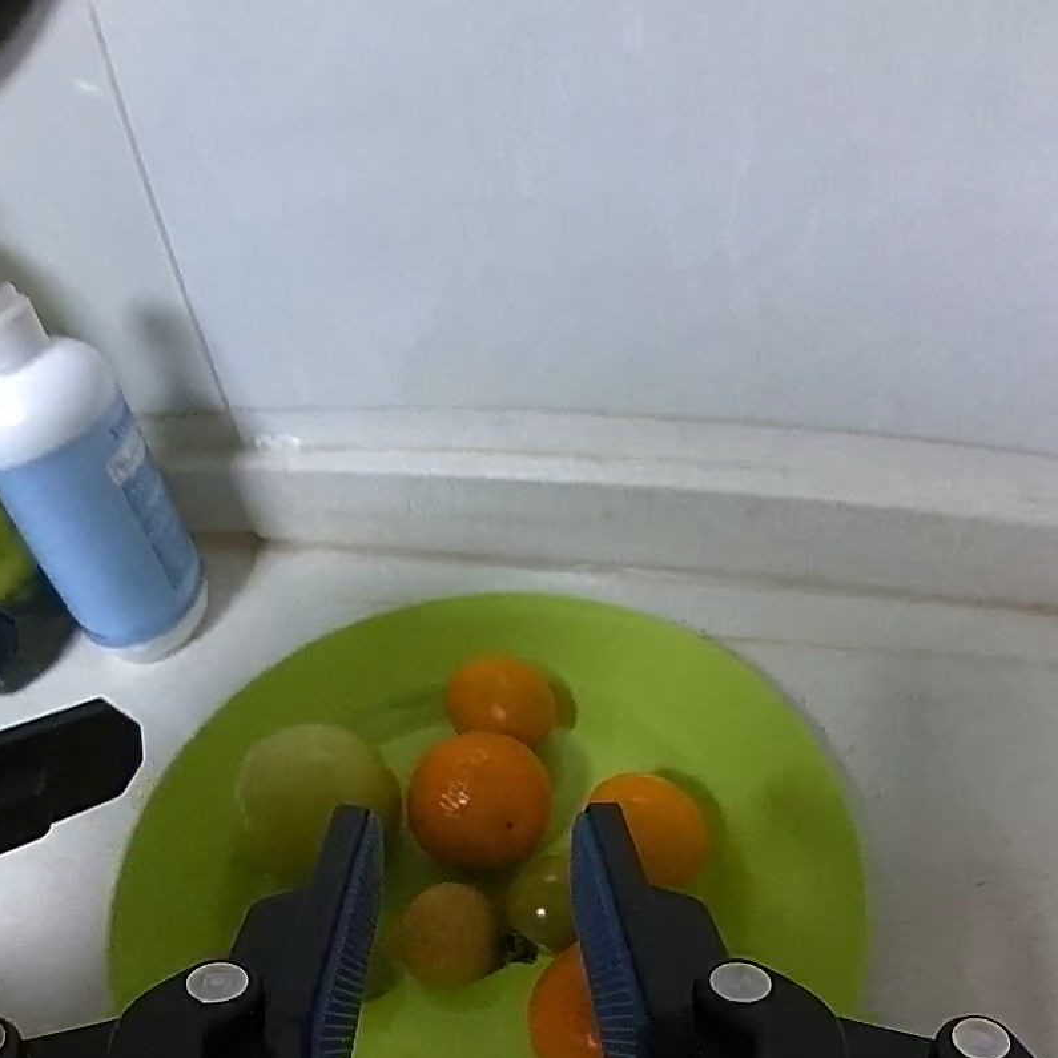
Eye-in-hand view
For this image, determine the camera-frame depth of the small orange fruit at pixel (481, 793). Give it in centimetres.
About 21.7 centimetres from the camera.
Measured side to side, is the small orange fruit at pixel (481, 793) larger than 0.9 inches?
yes
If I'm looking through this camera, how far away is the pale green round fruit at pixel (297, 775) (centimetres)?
That's 22.2 centimetres.
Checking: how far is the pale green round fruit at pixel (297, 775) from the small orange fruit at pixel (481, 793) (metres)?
Looks like 0.051 metres.
